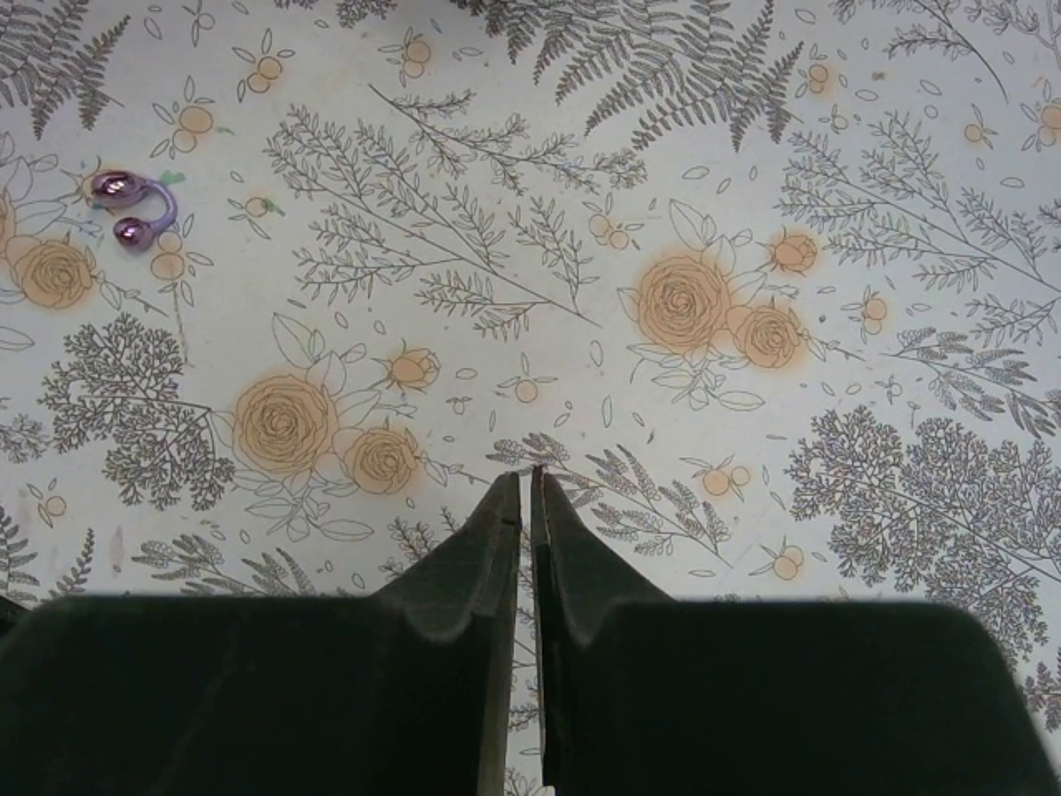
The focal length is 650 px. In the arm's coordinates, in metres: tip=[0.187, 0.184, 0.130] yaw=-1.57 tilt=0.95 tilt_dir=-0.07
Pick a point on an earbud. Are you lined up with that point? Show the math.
Earbud: at (116, 189)
Going straight down, the gripper lands at: (501, 475)
Offset right in the image ≈ -0.150 m
Offset up in the image ≈ 0.109 m
Image right, in the arm's axes = (cos(yaw), sin(yaw)) = (cos(-1.57), sin(-1.57)) = (0.001, -1.000)
Image up, in the arm's axes = (-sin(yaw), cos(yaw)) = (1.000, 0.001)
Move = offset right × image right + offset up × image up = -0.150 × (0.001, -1.000) + 0.109 × (1.000, 0.001) = (0.109, 0.150) m
Goal = tip + move = (0.187, 0.184) + (0.109, 0.150) = (0.296, 0.334) m
Distance to move = √(0.109² + 0.150²) = 0.185 m
Lined up (within 0.02 m)? 0.185 ≥ 0.02, so no
